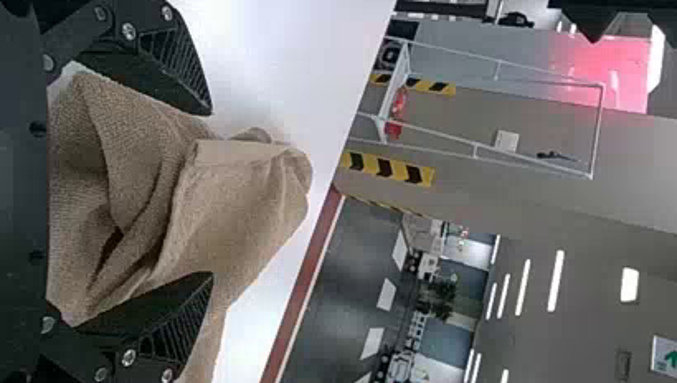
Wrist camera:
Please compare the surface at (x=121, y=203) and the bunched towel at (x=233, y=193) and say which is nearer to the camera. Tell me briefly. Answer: Looks like the surface at (x=121, y=203).
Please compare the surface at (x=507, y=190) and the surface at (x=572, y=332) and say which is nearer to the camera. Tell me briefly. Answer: Looks like the surface at (x=507, y=190).
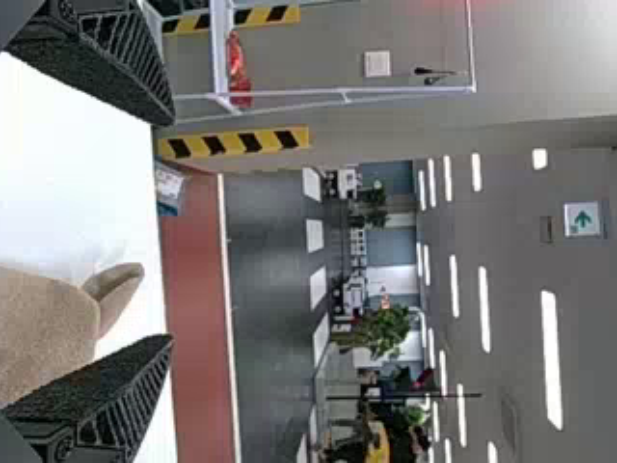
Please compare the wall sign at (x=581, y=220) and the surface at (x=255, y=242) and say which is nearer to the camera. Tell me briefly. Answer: Looks like the wall sign at (x=581, y=220).
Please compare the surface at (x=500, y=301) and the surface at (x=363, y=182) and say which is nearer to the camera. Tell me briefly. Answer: Looks like the surface at (x=500, y=301).
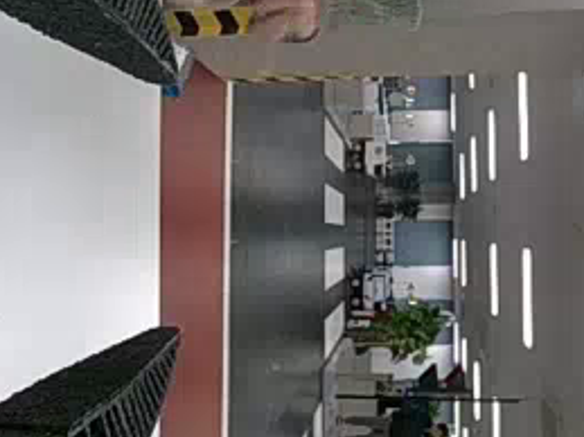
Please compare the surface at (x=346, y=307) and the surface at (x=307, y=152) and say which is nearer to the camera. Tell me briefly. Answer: Looks like the surface at (x=307, y=152).
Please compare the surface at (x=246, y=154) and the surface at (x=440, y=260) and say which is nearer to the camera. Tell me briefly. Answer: Looks like the surface at (x=246, y=154).
